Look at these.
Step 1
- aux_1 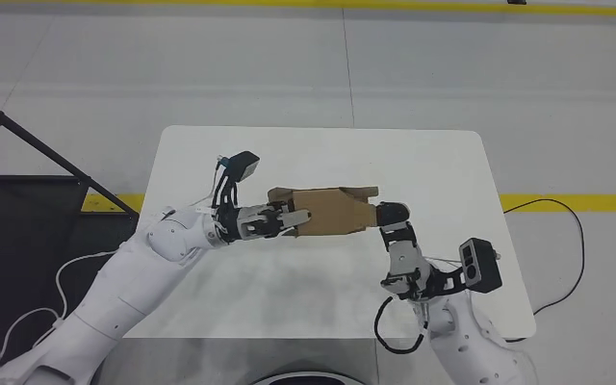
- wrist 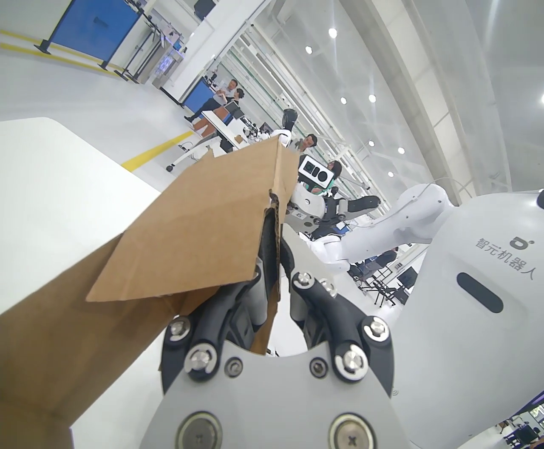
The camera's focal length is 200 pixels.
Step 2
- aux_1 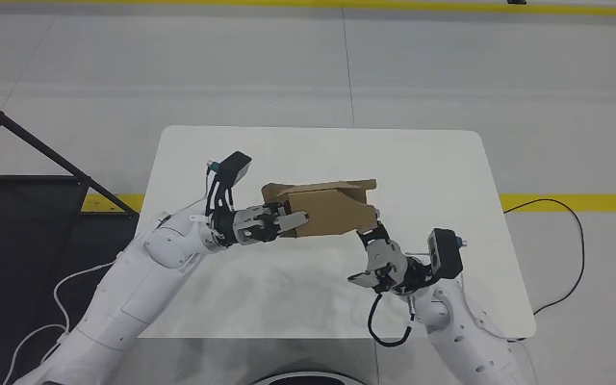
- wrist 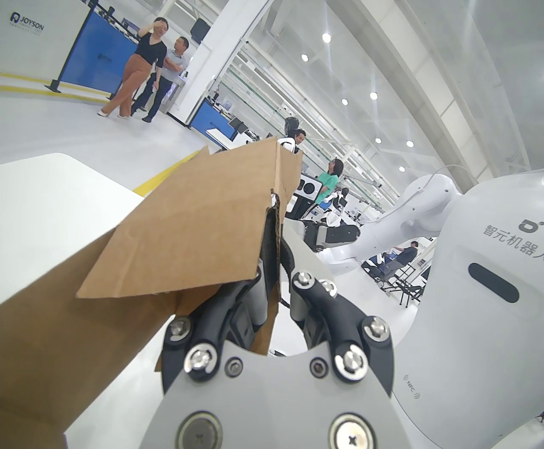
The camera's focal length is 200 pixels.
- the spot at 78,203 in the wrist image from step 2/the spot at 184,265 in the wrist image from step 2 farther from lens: the spot at 78,203 in the wrist image from step 2
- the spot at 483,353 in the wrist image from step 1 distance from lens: 0.24 metres
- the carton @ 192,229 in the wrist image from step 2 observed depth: 0.09 metres
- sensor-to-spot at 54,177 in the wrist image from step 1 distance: 0.36 metres
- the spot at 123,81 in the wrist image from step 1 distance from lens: 3.28 metres
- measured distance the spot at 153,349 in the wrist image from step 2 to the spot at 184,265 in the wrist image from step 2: 0.33 metres
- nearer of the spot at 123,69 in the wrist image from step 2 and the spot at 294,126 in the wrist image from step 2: the spot at 294,126 in the wrist image from step 2
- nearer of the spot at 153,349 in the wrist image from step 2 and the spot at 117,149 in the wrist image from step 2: the spot at 153,349 in the wrist image from step 2
